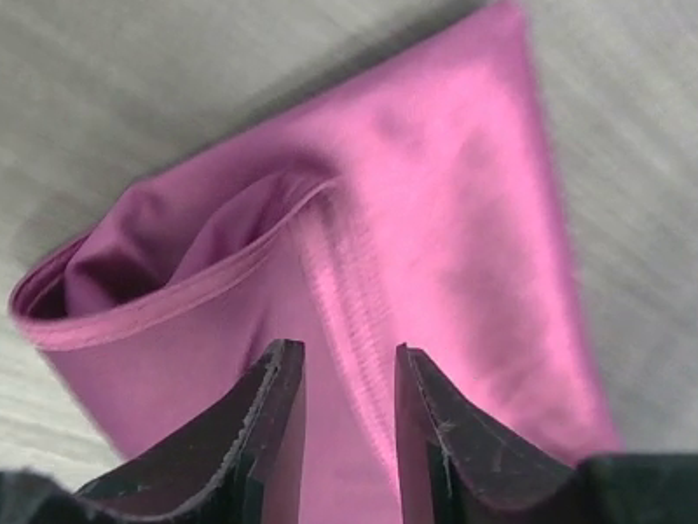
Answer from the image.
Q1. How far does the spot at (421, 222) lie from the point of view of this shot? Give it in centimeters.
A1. Roughly 20.7 cm.

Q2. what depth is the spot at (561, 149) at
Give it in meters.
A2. Roughly 0.229 m.

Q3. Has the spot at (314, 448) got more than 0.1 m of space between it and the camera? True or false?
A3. True.

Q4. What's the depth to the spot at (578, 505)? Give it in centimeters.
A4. Roughly 3.7 cm.

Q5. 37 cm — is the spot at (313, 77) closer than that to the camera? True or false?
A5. True.

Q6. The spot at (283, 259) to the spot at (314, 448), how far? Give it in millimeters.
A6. Roughly 71 mm.

